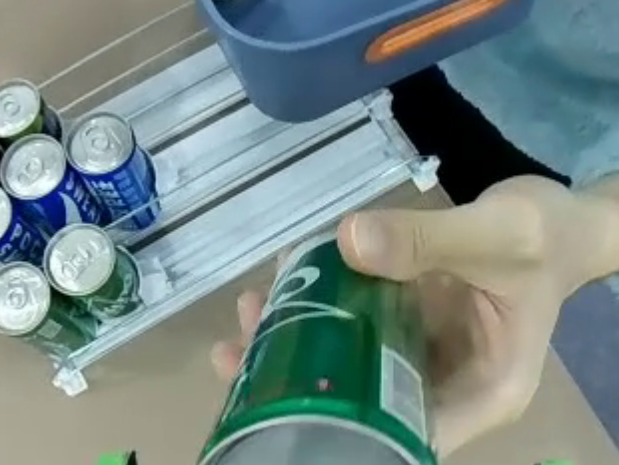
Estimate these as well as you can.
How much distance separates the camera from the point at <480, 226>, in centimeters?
22
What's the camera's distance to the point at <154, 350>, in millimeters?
604
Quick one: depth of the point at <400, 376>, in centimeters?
16
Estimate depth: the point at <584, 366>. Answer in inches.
60
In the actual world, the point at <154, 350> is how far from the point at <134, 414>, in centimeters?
6
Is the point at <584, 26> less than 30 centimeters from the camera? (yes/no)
No.
